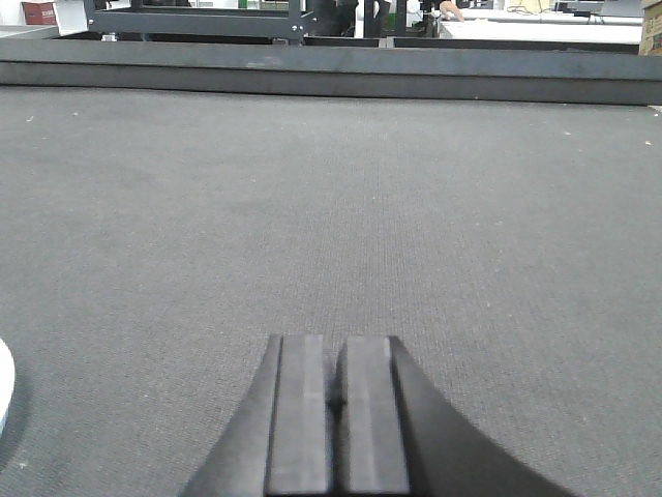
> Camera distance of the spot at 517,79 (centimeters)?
91.3 centimeters
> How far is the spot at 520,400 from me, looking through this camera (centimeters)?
28.8 centimeters
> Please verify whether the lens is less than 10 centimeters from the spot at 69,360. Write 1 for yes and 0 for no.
0
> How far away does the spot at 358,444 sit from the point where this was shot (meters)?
0.081 meters
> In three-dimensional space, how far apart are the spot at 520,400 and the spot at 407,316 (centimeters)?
9.4 centimeters
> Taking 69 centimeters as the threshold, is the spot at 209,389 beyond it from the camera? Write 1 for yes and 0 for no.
0
